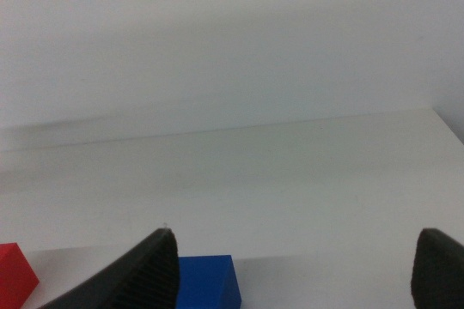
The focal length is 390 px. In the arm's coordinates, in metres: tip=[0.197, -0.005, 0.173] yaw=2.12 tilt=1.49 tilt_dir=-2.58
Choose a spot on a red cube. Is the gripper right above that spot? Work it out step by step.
Red cube: at (15, 275)
Spot straight below the gripper: below the picture
Error right in the picture ≈ -0.261 m
Error up in the picture ≈ 0.176 m
Picture right, in the arm's axes = (cos(yaw), sin(yaw)) = (cos(2.12), sin(2.12)) = (-0.522, 0.853)
Picture up, in the arm's axes = (-sin(yaw), cos(yaw)) = (-0.853, -0.522)
Move = error right · picture right + error up · picture up = -0.261 · (-0.522, 0.853) + 0.176 · (-0.853, -0.522) = (-0.014, -0.315) m
New position = tip + move = (0.197, -0.005) + (-0.014, -0.315) = (0.183, -0.320) m
Length of the move = √((-0.014)² + (-0.315)²) = 0.315 m
Lined up (within 0.02 m)? 0.315 ≥ 0.02, so no
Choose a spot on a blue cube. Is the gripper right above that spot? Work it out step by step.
Blue cube: at (206, 281)
Spot straight below the gripper: below the picture
Error right in the picture ≈ -0.071 m
Error up in the picture ≈ 0.123 m
Picture right, in the arm's axes = (cos(yaw), sin(yaw)) = (cos(2.12), sin(2.12)) = (-0.522, 0.853)
Picture up, in the arm's axes = (-sin(yaw), cos(yaw)) = (-0.853, -0.522)
Move = error right · picture right + error up · picture up = -0.071 · (-0.522, 0.853) + 0.123 · (-0.853, -0.522) = (-0.068, -0.125) m
New position = tip + move = (0.197, -0.005) + (-0.068, -0.125) = (0.129, -0.130) m
Length of the move = √((-0.068)² + (-0.125)²) = 0.142 m
Lined up (within 0.02 m)? 0.142 ≥ 0.02, so no
